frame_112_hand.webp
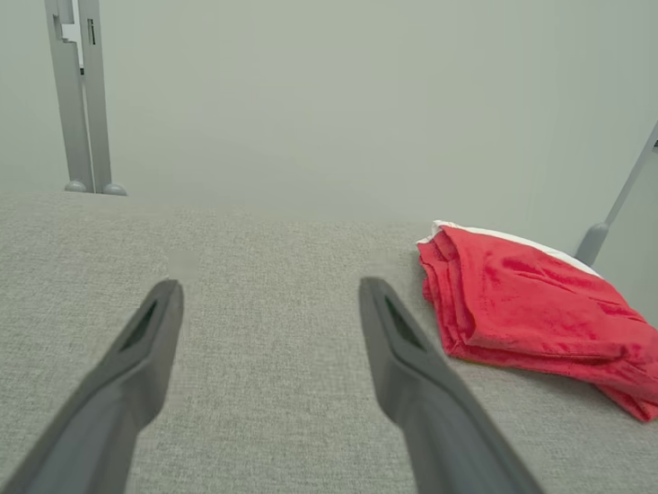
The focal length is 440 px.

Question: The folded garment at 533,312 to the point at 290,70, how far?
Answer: About 54.7 cm, straight-line.

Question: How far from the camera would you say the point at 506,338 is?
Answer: 29.1 cm, roughly.

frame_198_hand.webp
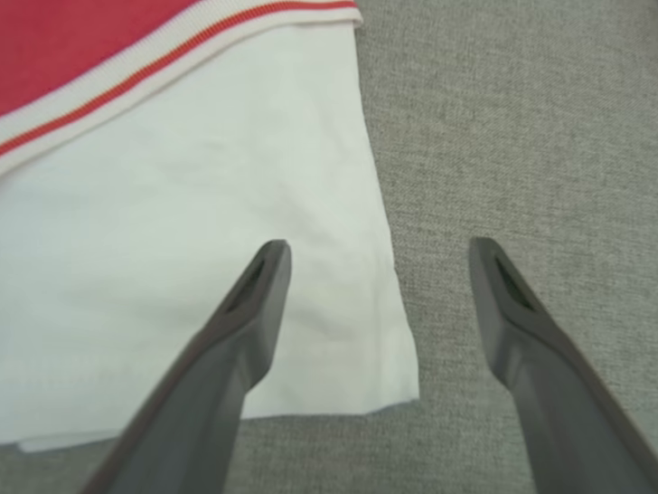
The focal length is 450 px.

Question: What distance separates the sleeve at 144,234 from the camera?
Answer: 12.2 cm.

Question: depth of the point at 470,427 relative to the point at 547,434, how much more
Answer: About 5.9 cm further away.

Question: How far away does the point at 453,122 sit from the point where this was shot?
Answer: Maybe 14.5 cm.

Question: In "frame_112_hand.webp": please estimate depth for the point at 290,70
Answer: Depth: 70.9 cm.

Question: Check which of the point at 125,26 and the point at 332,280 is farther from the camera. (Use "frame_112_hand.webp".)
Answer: The point at 125,26 is farther.

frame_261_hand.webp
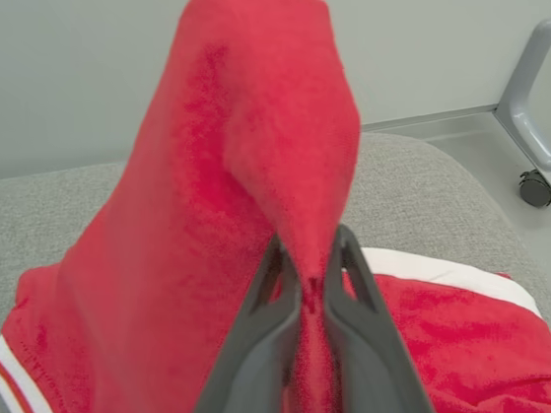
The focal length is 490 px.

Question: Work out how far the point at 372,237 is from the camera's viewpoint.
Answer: Maybe 29.9 cm.

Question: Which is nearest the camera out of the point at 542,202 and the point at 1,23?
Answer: the point at 1,23

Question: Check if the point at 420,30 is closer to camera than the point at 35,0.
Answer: No.

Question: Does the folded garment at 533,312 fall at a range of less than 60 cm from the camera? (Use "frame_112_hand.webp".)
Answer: Yes.

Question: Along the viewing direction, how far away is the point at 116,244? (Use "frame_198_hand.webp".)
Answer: Estimated at 12.0 cm.

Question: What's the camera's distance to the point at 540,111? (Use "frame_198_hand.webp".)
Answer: The depth is 15.0 cm.

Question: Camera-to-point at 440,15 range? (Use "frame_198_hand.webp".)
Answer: Somewhere near 15.5 cm.

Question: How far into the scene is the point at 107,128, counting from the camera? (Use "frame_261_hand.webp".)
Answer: About 67.5 cm from the camera.

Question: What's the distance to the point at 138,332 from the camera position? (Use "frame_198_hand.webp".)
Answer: The depth is 11.9 cm.

